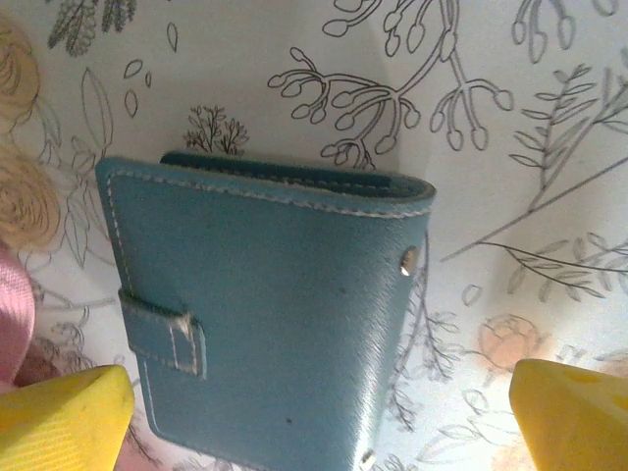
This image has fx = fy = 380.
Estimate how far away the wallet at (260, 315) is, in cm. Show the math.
True size ~ 7.8 cm
Opposite edges: (120, 301), (401, 329)
Size in the image = sqrt((401 - 120)**2 + (329 - 301)**2) = 282 px
Depth = focal length * true size / size in the image = 380 * 7.8 / 282 = 10.5 cm
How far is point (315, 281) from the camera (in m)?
0.089
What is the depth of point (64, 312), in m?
0.139
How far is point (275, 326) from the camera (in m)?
0.097
